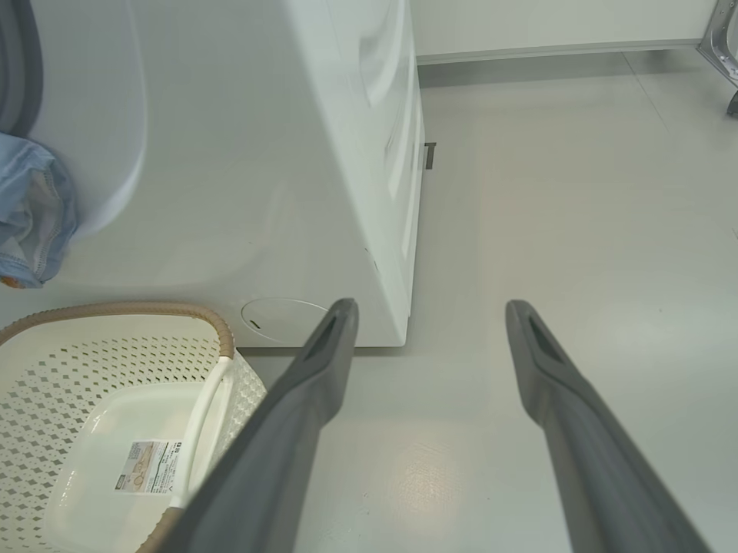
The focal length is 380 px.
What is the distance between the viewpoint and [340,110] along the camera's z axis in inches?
8.49

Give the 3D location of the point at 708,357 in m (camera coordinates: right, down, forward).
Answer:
(0.353, 0.085, 0.350)

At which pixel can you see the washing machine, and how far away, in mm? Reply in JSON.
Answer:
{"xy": [233, 153], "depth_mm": 225}

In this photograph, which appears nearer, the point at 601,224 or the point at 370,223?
the point at 370,223

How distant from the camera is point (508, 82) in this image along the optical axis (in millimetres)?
748

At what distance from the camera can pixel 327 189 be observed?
9.39 inches

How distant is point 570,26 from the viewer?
2.066ft

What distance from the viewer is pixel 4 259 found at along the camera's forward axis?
0.947ft

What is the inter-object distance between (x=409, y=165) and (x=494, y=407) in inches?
11.65

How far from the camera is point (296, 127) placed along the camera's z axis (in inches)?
8.15

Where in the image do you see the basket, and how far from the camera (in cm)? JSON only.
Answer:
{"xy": [78, 399], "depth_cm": 44.9}

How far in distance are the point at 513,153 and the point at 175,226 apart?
1.718 ft

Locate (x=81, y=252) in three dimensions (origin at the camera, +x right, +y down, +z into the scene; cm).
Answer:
(-22.8, -1.9, 32.3)

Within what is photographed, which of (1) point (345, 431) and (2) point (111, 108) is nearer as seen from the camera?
(2) point (111, 108)

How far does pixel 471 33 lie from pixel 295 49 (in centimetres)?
63.6

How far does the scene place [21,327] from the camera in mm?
386

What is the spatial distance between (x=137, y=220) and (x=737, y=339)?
570 millimetres

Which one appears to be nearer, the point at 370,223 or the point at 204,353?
the point at 370,223

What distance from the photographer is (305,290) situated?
333mm

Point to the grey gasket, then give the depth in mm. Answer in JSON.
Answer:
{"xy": [10, 69], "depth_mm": 216}
